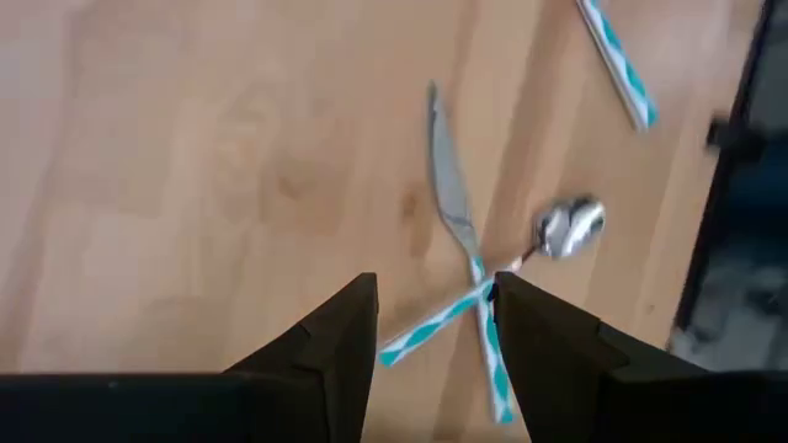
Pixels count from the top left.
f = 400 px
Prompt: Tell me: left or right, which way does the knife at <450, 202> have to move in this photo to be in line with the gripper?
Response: Left

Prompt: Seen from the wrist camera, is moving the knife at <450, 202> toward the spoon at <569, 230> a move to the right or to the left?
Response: Right

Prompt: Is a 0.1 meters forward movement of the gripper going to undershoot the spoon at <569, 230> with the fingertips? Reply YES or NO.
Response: YES

